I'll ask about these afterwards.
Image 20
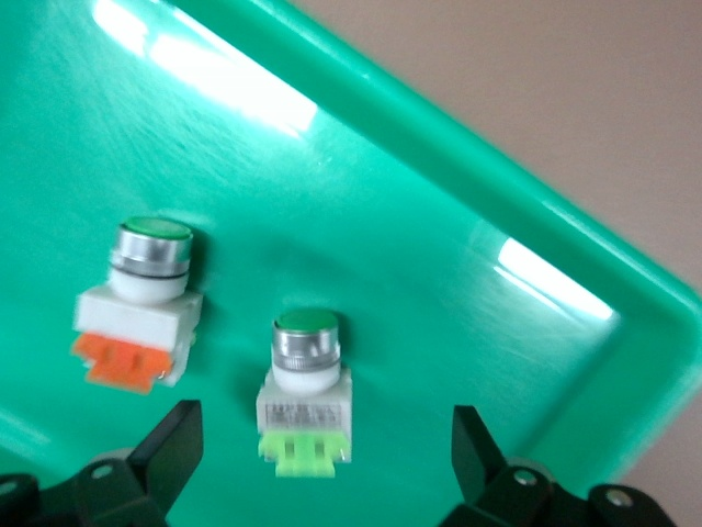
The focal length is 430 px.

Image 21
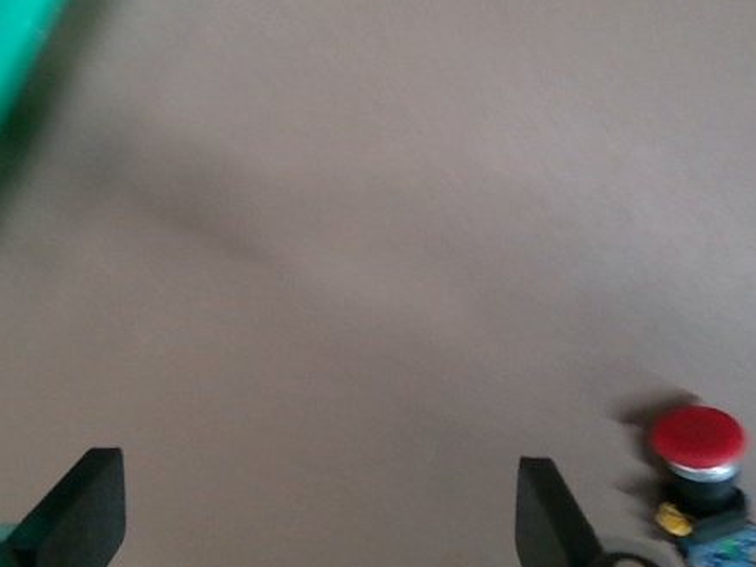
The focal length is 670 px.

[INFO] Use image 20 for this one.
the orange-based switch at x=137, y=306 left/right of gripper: left
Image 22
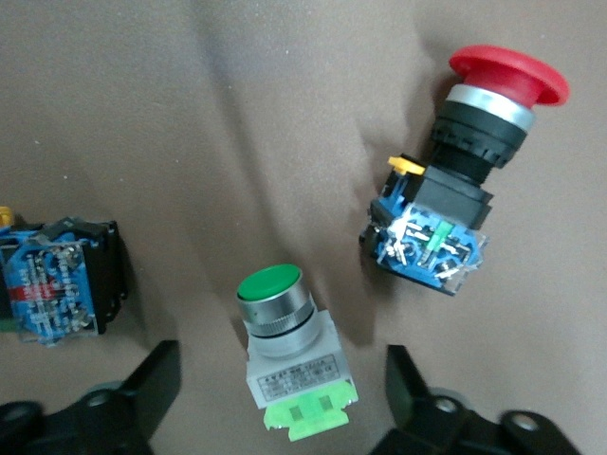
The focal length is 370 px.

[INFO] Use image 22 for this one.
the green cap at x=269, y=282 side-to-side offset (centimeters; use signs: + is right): -0.3
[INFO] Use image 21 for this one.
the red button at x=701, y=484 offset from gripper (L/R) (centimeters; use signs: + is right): +16.1
